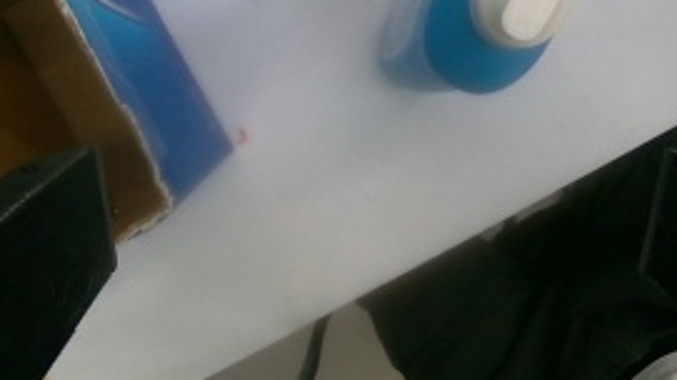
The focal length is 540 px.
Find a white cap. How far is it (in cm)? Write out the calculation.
Pixel: (518, 1)
Opposite edges: (470, 0), (568, 0)
Apparent span = 568 - 470 = 98 px
True span ~ 3.3 cm
Depth = focal length * true span / apparent span = 540 * 3.3 / 98 = 18.2 cm
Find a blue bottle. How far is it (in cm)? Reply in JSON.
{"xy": [475, 23], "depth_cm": 19.8}
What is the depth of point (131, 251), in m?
0.392
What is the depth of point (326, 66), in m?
0.378
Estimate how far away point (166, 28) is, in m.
0.369
